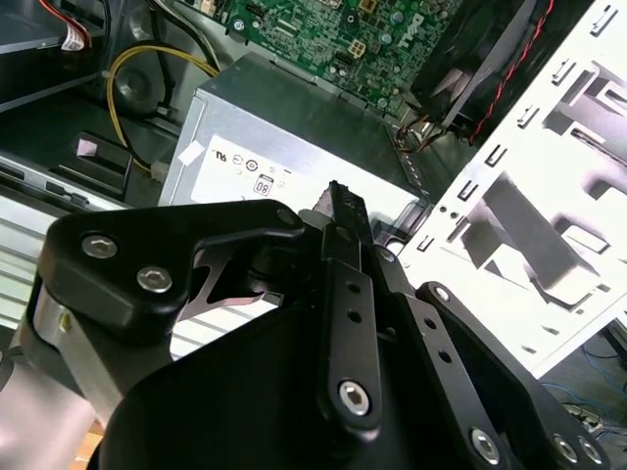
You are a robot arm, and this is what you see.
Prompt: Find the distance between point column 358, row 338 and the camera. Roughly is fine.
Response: It's roughly 8 cm from the lens.

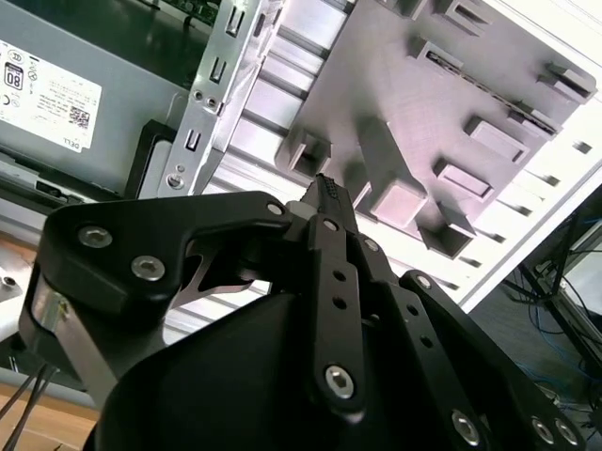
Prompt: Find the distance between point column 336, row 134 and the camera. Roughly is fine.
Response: It's roughly 35 cm from the lens.

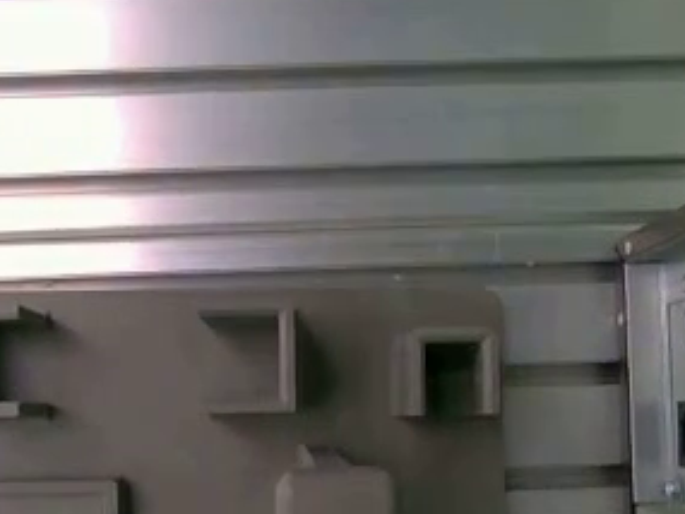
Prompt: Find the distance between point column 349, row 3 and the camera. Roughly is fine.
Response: It's roughly 39 cm from the lens.

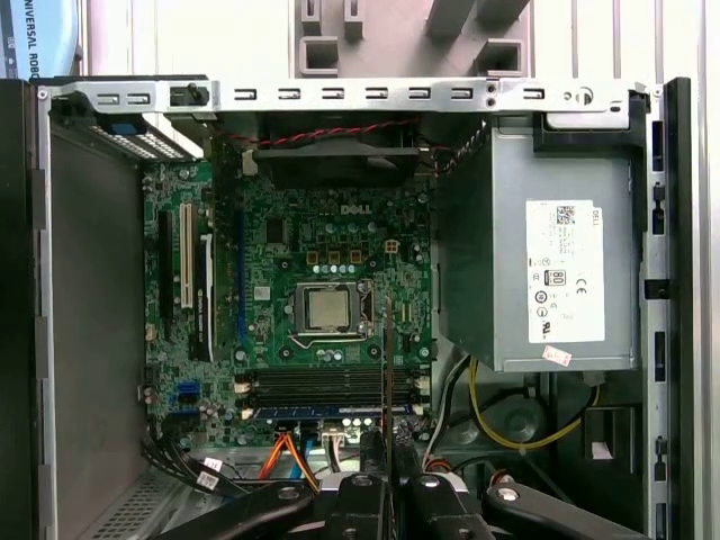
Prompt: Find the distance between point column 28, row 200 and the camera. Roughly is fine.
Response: It's roughly 22 cm from the lens.

